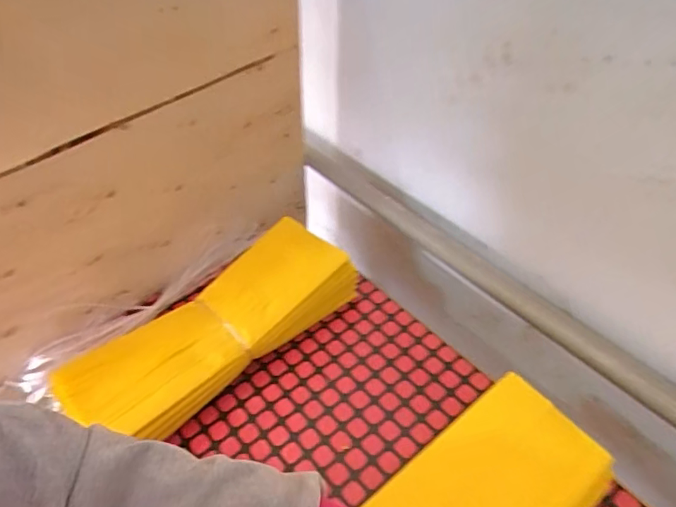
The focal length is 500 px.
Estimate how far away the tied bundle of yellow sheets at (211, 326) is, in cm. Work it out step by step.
Endpoints: (79, 423), (340, 251)
Physical size: about 39.4 cm
Apparent size = sqrt((340 - 79)^2 + (423 - 251)^2) = 313 px
Depth = focal length * physical size / apparent size = 500 * 39.4 / 313 = 62.9 cm
